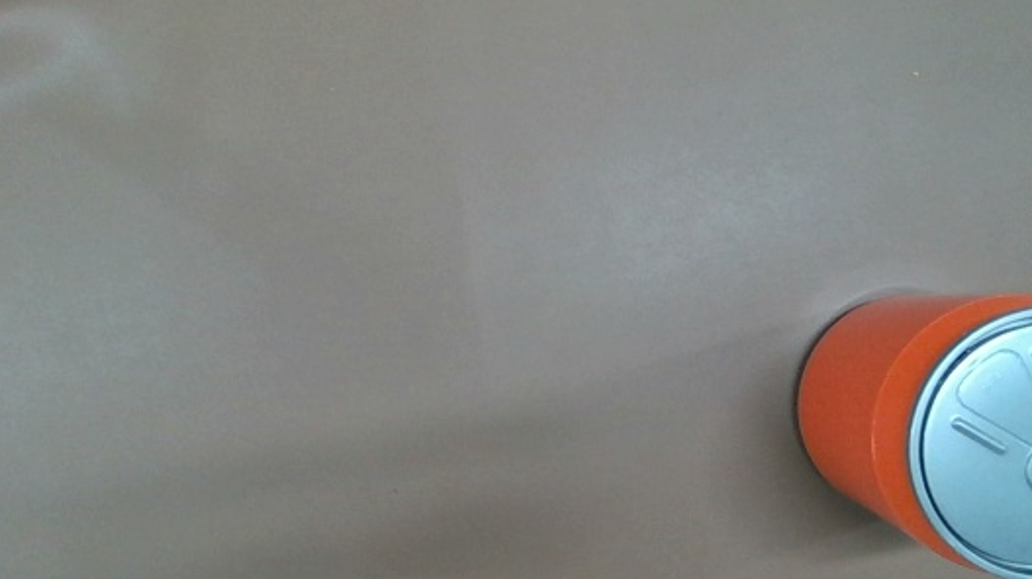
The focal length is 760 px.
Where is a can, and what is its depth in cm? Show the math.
Position in the image: (995, 423)
Edges: (982, 296), (982, 568)
Span in pixels = 568 - 296 = 272 px
Actual span ~ 16.4 cm
Distance = focal length * actual span / span in pixels = 760 * 16.4 / 272 = 45.8 cm
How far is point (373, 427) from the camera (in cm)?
65.7
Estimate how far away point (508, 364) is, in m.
0.647
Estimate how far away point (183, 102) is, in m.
0.638
